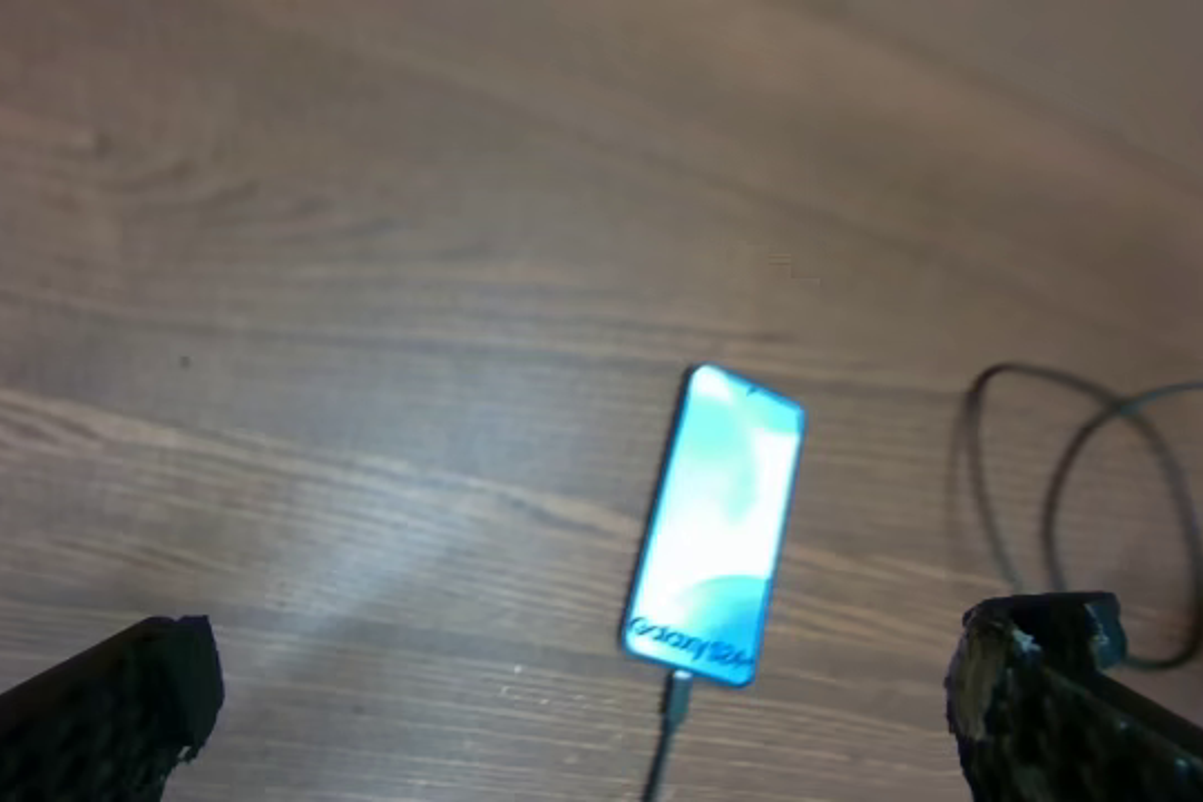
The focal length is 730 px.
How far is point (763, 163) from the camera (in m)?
0.454
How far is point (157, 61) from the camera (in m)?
0.340
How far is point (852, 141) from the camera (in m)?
0.485
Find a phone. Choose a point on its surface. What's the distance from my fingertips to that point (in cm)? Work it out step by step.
Where the fingertips would meet: pixel (545, 659), depth ≈ 9.5 cm
Phone: pixel (696, 613), depth ≈ 36.5 cm
Ahead = object depth - fingertip depth = 36.5 - 9.5 = 27.0 cm
Right of the fingertips ≈ 7.3 cm
Down from the fingertips ≈ 7.3 cm
Distance = sqrt(ahead^2 + right^2 + down^2) = sqrt(27.0^2 + 7.3^2 + 7.3^2) = 28.9 cm
